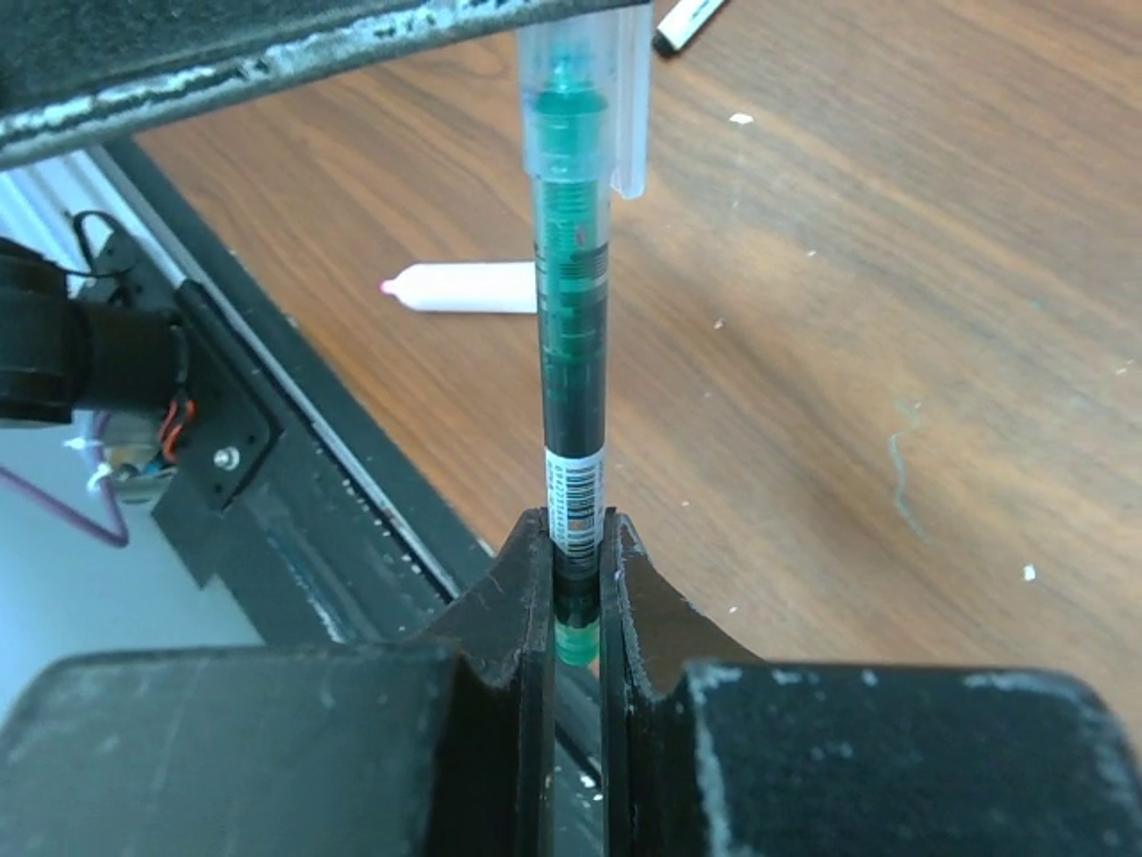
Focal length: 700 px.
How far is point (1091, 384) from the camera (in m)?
0.25
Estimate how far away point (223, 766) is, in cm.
3.1
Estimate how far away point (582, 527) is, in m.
0.12
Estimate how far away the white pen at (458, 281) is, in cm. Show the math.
Physical size ≈ 2.2 cm
Edge pixels: (458, 265), (458, 311)
Size in the image = 311 - 265 = 46 px
Depth = focal length · physical size / size in the image = 700 · 2.2 / 46 = 33.5 cm
